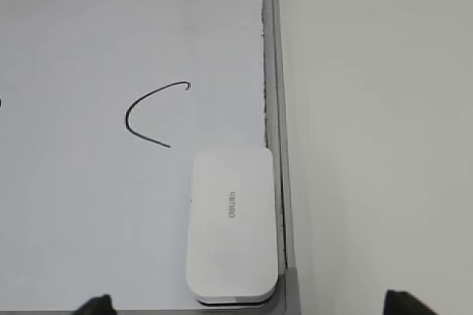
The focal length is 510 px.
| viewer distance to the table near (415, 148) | 428mm. |
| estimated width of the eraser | 60mm. |
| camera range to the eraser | 346mm. |
